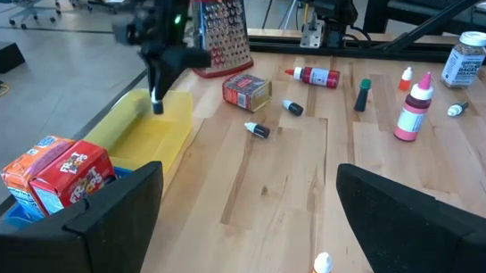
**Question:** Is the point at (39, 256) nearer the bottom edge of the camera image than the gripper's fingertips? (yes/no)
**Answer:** Yes.

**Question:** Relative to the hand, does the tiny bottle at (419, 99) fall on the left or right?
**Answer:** right

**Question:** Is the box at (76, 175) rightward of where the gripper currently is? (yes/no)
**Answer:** No.

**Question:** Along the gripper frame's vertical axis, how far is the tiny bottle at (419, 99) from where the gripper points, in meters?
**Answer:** 0.044 down

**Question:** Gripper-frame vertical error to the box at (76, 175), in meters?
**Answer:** 0.098 down

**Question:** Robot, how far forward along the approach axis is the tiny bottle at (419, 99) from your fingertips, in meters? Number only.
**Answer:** 0.281

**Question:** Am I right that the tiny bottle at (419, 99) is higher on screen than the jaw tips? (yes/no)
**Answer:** Yes.

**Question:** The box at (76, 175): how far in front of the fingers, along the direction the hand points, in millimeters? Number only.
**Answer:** 169

